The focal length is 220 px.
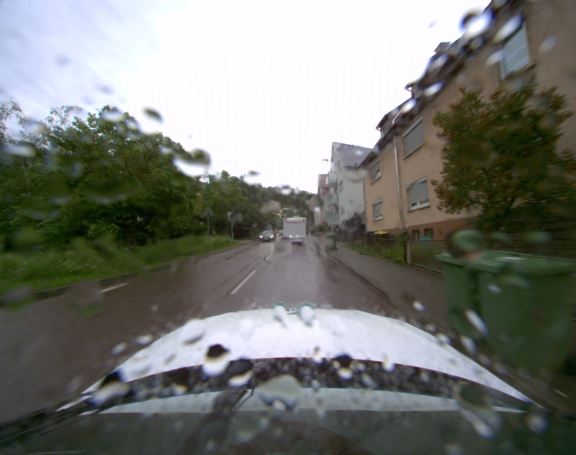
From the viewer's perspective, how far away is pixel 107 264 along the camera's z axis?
7.66m

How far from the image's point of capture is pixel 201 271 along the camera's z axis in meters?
7.86

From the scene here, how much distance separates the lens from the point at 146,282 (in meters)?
6.41

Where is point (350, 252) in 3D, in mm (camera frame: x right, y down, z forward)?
(3385, 1473, 12466)

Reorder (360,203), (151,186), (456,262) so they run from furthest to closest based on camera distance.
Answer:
(360,203) → (151,186) → (456,262)

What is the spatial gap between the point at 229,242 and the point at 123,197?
1076 centimetres

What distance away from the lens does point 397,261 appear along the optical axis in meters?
7.92

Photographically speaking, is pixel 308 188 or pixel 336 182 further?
pixel 336 182

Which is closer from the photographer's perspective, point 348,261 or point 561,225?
point 561,225

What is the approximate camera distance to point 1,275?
6014mm

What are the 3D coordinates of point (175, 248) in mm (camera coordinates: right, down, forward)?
(-5806, 1065, 10680)

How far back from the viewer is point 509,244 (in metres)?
6.04

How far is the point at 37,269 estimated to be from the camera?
631cm

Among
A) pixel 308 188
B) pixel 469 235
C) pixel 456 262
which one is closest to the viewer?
pixel 456 262

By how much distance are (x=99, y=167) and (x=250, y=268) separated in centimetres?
632

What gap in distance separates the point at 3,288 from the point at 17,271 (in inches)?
47.0

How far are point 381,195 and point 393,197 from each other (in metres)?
1.70

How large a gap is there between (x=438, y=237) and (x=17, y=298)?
13.3 metres

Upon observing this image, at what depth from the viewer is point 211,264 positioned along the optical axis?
9.58 meters

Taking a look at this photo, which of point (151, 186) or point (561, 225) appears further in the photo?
point (151, 186)

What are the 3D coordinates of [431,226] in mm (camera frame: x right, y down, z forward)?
(6147, 27, 9540)

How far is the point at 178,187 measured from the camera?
38.2 feet

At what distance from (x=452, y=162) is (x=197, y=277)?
776 cm
